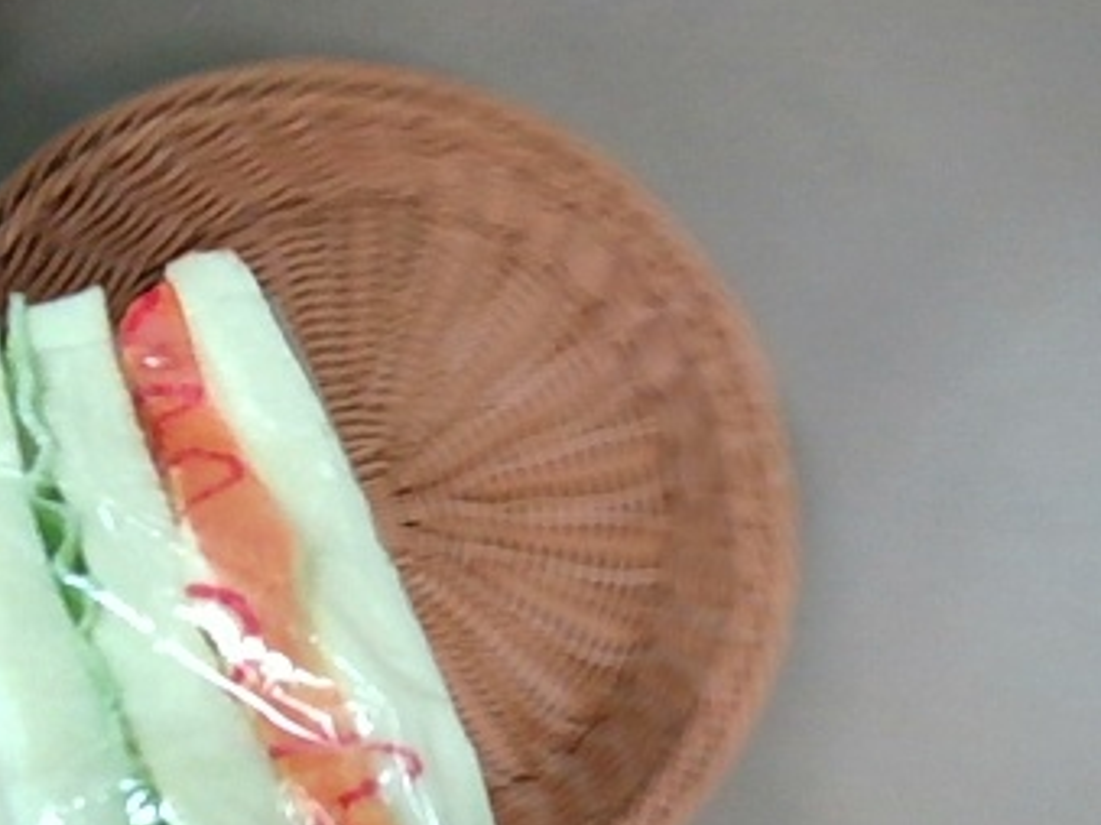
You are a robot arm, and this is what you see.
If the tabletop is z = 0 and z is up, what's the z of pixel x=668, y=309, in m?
About 0.046 m

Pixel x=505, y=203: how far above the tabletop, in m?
About 0.030 m

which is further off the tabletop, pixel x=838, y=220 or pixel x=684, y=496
Pixel x=684, y=496

